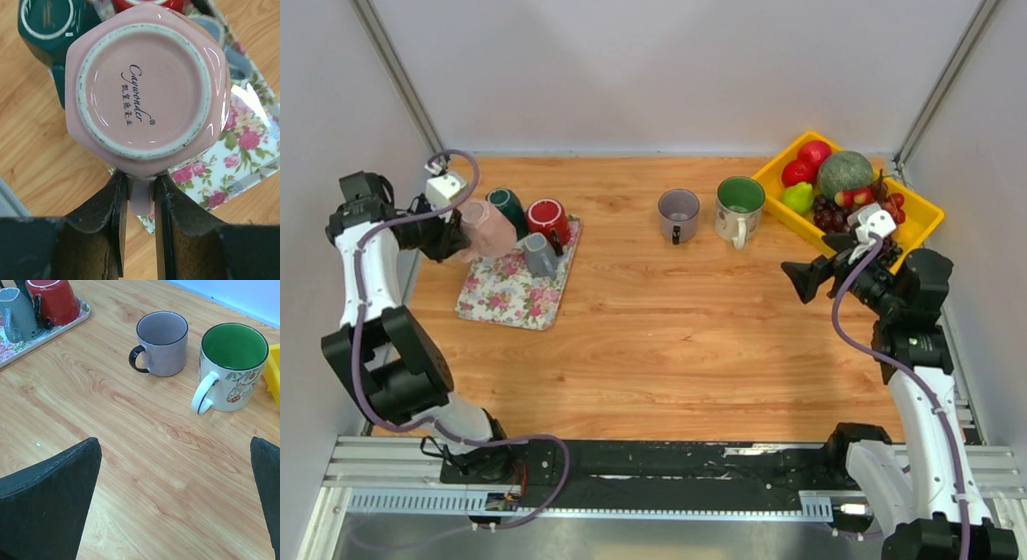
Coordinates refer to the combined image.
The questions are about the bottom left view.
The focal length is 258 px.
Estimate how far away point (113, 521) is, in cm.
35.9
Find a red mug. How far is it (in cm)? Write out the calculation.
Position in the image: (53, 296)
Opposite edges: (41, 302), (71, 287)
Apparent span = sqrt((71 - 41)**2 + (302 - 287)**2) = 34 px
Physical span ~ 7.0 cm
Distance = focal length * physical span / apparent span = 258 * 7.0 / 34 = 53.1 cm
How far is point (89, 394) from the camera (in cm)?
47.7
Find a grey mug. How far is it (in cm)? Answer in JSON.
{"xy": [15, 313], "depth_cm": 49.6}
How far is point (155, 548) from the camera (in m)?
0.341
